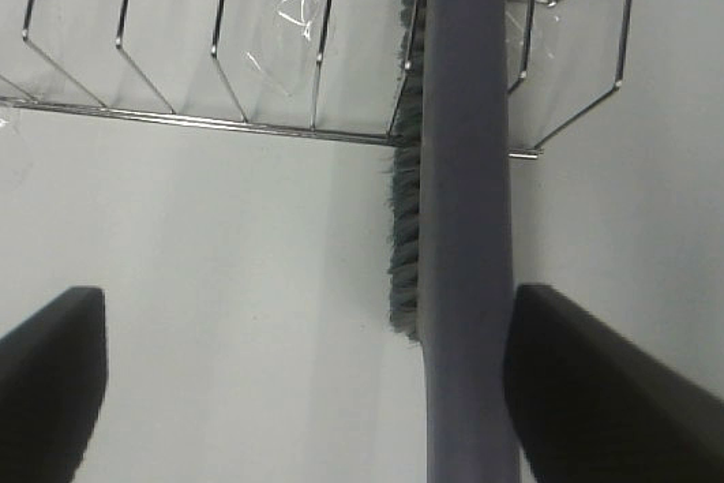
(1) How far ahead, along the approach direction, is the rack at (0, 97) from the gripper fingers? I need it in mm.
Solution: Roughly 268 mm.
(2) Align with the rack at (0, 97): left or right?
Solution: Left.
